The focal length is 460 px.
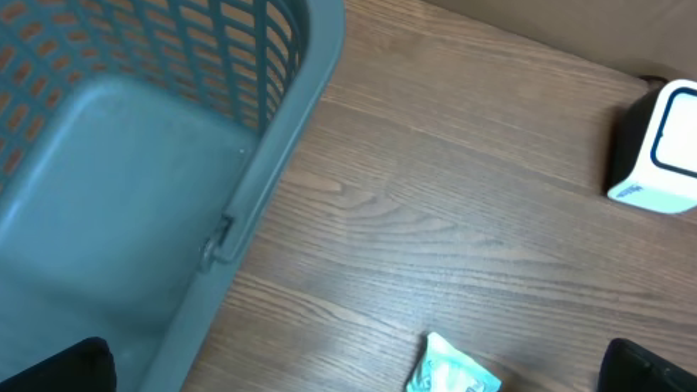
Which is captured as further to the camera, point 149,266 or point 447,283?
point 447,283

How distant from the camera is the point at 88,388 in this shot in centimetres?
8.4

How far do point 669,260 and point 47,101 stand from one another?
0.682m

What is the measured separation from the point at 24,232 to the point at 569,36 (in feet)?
2.071

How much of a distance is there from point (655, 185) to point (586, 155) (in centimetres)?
8.3

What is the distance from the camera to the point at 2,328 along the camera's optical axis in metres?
0.432

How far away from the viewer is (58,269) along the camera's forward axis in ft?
1.473

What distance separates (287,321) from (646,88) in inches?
20.03

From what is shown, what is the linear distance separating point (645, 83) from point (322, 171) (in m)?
0.412

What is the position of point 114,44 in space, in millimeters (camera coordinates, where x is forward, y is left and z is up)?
(429, 218, 141)

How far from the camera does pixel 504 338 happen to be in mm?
478

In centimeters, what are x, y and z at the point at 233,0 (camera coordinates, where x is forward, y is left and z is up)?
(29.4, 7.3, 12.4)

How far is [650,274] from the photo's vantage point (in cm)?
50.8

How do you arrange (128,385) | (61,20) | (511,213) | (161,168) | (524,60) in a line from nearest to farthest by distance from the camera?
1. (61,20)
2. (128,385)
3. (161,168)
4. (511,213)
5. (524,60)

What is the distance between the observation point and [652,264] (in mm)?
511

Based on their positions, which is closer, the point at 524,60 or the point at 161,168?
the point at 161,168

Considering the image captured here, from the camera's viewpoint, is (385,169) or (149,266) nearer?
(149,266)

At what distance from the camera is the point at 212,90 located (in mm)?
439

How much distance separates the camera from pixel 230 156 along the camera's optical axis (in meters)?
0.488

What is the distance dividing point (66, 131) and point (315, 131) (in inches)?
10.26

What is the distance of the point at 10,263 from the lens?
446 mm

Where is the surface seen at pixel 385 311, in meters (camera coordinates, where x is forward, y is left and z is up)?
(0.475, -0.038, -0.120)

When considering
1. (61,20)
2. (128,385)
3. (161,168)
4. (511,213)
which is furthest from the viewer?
(511,213)
